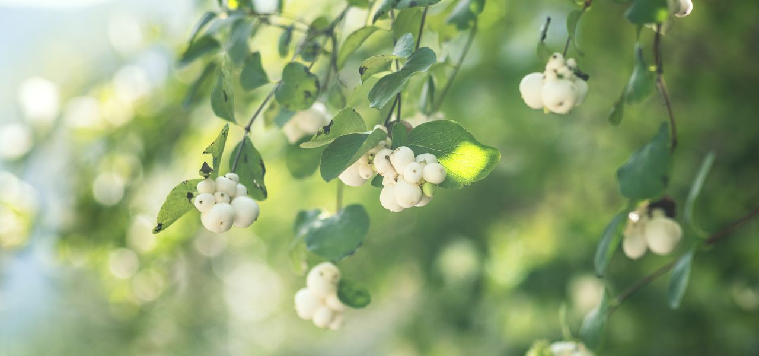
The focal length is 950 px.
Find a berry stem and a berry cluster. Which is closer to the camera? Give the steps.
Berry stem: pixel (457, 67), depth: about 43.2 cm
Berry cluster: pixel (555, 86), depth: about 36.6 cm
Depths: 36.6 < 43.2
Answer: berry cluster
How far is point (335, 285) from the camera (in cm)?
42.8
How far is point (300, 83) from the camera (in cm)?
38.6
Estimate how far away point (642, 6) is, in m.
0.344
